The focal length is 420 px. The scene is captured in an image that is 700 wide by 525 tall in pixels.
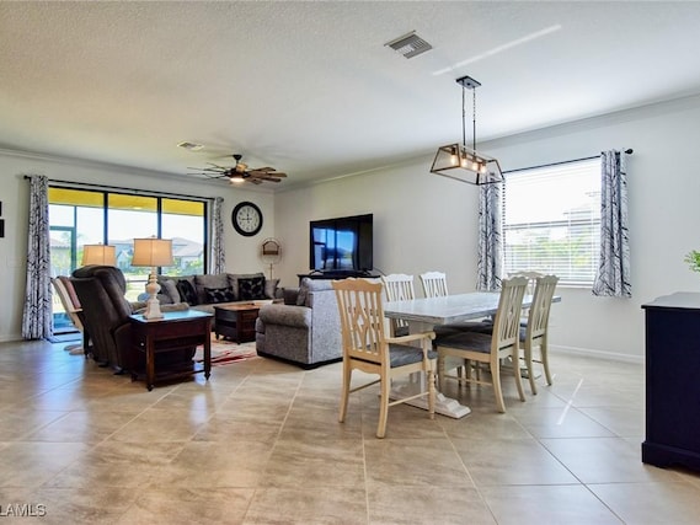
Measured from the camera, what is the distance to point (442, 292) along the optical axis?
456 centimetres

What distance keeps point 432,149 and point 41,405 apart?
17.1 ft

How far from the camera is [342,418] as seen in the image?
2.83m

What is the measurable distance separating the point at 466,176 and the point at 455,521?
114 inches

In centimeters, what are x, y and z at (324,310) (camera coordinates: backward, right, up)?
(-432, -27, -50)

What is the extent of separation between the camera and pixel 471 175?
3.85m

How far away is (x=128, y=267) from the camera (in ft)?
23.0

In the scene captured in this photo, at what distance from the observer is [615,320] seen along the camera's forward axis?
4.46 metres

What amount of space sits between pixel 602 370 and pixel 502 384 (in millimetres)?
1193

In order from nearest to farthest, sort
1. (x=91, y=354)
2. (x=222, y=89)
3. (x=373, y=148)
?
(x=222, y=89)
(x=91, y=354)
(x=373, y=148)

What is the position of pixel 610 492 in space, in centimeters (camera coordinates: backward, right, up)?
(-193, 122, -108)

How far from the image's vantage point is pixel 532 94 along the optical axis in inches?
155

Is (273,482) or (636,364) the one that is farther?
(636,364)

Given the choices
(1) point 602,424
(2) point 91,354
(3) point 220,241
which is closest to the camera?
(1) point 602,424

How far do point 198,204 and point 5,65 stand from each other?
182 inches

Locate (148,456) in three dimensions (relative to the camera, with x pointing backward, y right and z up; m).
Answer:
(-2.34, -1.13, -1.09)

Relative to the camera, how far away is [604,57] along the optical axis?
322 cm

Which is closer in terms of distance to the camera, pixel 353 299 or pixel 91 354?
pixel 353 299

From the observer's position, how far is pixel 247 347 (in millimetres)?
5327

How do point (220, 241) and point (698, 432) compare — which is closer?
point (698, 432)

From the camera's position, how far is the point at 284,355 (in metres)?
4.48

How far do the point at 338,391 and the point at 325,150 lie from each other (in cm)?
364

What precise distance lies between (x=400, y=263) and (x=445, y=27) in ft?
13.5
